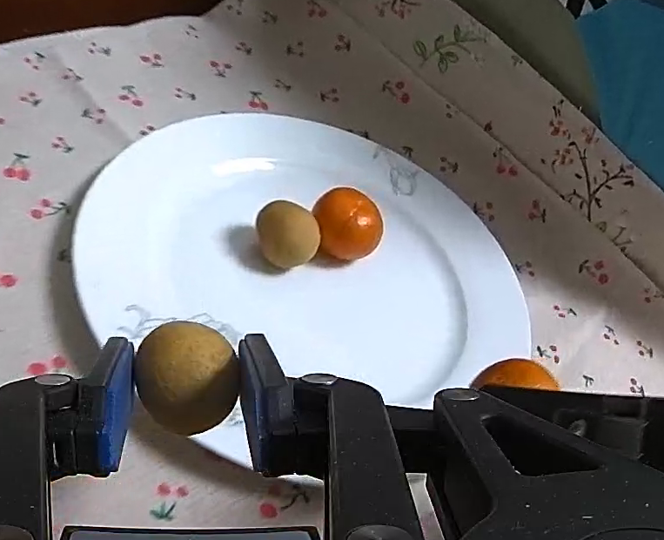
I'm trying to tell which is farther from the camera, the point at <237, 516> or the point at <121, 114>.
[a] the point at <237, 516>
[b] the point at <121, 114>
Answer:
[b]
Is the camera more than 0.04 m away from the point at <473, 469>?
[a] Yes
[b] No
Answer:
[a]
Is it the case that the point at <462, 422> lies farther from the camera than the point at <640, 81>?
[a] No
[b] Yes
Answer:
[a]
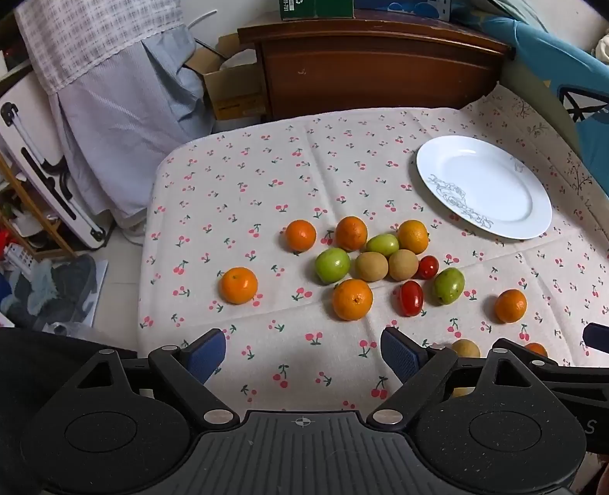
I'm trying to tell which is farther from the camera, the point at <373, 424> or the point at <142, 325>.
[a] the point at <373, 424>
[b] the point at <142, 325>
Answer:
[b]
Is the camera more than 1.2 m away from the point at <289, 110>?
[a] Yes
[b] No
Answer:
[b]
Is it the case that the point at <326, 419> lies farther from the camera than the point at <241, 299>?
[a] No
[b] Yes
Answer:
[a]
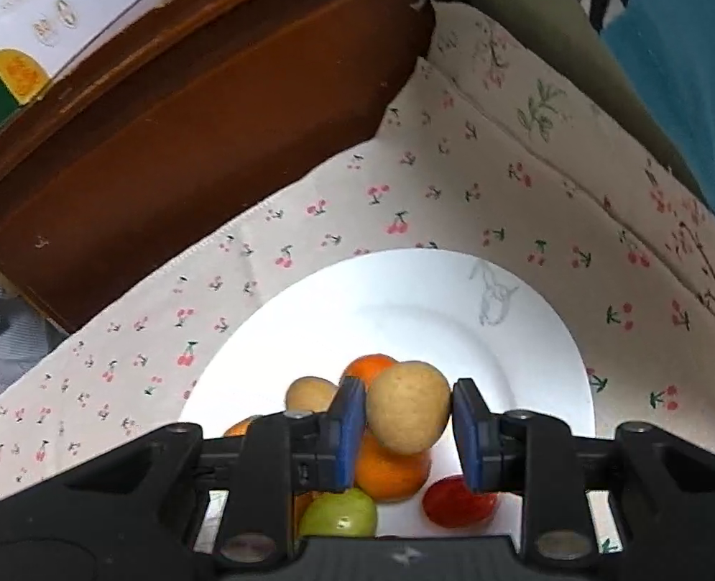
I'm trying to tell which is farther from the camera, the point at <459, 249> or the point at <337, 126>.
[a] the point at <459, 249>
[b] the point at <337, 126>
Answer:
[b]
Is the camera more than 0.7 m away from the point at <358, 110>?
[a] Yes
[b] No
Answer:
[b]
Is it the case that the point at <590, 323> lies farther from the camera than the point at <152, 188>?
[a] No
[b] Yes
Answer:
[a]
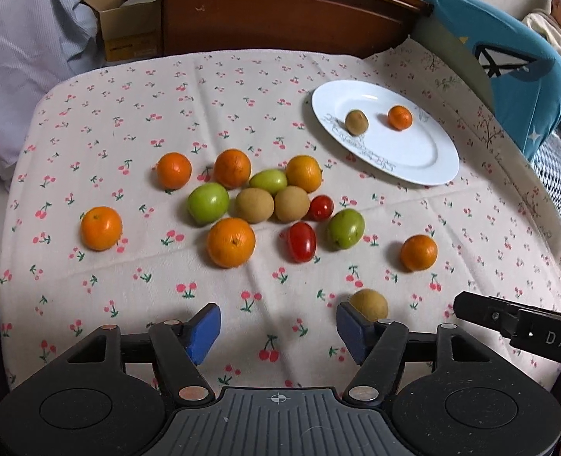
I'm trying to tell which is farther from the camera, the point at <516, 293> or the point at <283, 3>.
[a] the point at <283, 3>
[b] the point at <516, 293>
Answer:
[a]
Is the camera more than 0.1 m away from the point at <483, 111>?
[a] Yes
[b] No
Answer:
[a]
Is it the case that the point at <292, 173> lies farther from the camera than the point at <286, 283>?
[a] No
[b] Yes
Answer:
[b]
